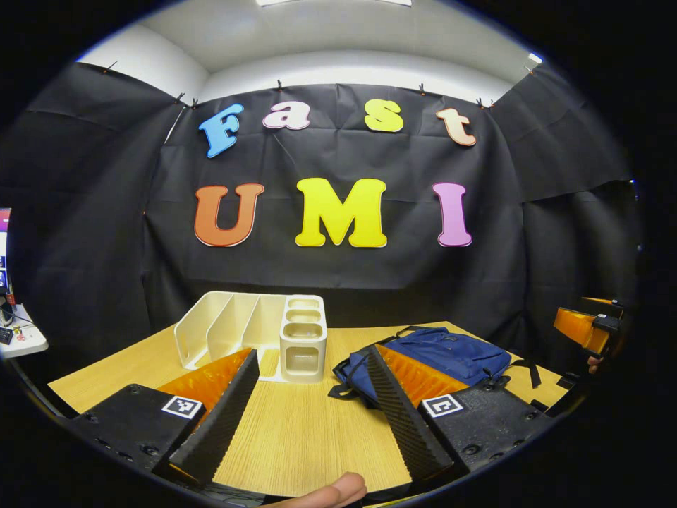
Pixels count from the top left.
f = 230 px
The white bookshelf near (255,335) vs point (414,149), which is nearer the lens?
white bookshelf near (255,335)
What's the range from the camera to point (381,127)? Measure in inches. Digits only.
32.3
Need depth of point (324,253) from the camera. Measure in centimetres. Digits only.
80.7
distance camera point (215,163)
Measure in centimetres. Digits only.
78.5
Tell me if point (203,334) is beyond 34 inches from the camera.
no
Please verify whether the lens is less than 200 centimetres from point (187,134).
yes
